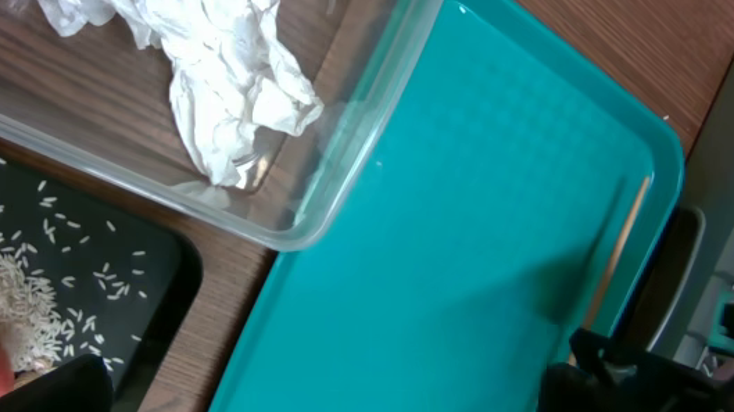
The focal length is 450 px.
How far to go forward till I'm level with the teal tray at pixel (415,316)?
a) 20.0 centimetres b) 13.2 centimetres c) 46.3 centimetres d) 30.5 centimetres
a
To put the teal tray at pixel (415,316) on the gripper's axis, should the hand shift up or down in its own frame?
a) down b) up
a
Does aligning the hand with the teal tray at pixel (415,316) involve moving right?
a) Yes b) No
a
